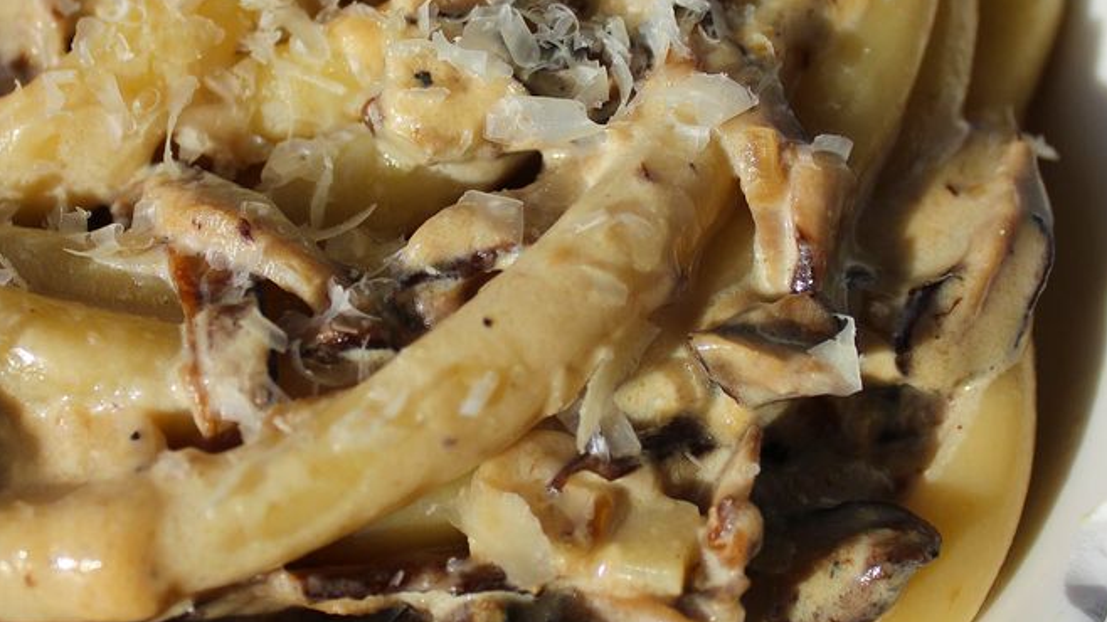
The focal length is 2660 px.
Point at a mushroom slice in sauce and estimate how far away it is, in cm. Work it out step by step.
Location: (357, 590)
Edges: (194, 609), (505, 579)
Size in pixels = √((505 − 194)² + (609 − 579)²) = 312 px
Actual size ≈ 3.3 cm
Depth = focal length × actual size ÷ size in pixels = 2660 × 3.3 ÷ 312 = 28.1 cm
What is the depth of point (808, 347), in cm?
28.0
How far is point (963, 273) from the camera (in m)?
0.300
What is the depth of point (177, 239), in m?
0.287
